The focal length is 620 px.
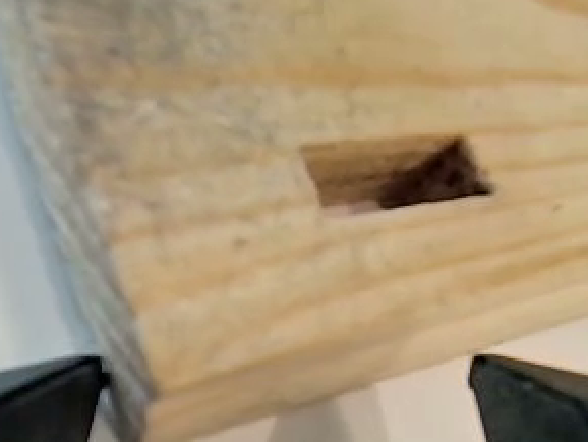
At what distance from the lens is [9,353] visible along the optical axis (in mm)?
97

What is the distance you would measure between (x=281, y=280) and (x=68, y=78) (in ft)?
0.139

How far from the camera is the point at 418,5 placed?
0.138 m

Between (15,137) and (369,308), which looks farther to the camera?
(15,137)

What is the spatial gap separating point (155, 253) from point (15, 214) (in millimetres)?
43

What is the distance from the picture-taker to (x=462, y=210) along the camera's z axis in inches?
4.41

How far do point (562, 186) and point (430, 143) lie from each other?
31 mm

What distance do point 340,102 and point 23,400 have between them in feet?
0.232

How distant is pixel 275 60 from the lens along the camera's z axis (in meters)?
0.111

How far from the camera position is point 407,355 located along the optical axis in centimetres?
11.1

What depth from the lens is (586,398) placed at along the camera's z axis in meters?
0.071

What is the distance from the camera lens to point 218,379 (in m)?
0.079

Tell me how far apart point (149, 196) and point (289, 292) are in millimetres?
24

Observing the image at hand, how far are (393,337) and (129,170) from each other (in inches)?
1.84

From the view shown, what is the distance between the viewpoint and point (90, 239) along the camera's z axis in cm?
8.5

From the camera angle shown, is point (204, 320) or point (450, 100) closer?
point (204, 320)

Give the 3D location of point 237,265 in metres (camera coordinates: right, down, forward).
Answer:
(-0.008, 0.006, 0.086)

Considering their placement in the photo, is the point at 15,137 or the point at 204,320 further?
the point at 15,137

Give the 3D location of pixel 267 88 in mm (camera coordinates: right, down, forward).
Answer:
(-4, -21, 107)

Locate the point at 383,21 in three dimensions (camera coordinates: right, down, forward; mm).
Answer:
(17, -37, 130)

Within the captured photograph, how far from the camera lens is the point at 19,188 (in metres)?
0.114
